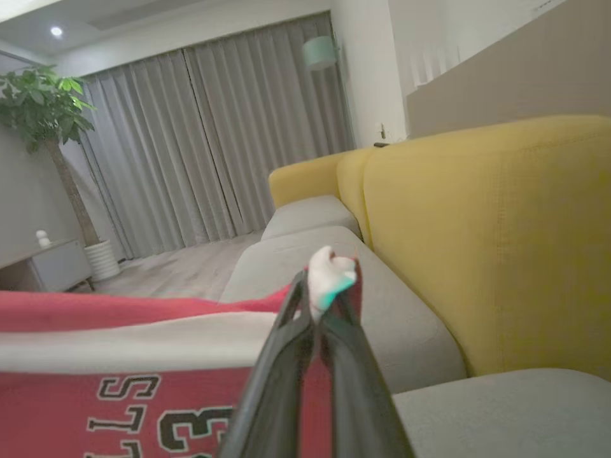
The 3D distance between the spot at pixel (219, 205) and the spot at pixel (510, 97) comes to 3.249 m.
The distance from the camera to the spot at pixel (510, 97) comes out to 0.826 m.
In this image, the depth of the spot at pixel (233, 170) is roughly 3.620 m.
